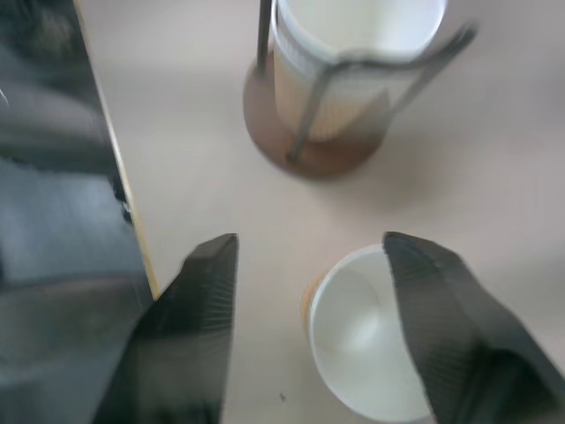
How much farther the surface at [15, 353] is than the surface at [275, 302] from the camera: 87 mm.
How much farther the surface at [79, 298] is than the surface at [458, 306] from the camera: 303 mm.
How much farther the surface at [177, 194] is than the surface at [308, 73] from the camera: 79 mm.
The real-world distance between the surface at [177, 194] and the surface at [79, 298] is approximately 226 mm.
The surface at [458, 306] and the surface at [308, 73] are 117 mm apart.
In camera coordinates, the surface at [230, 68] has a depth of 243 mm.
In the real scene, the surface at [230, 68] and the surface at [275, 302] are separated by 163 mm, point to point.
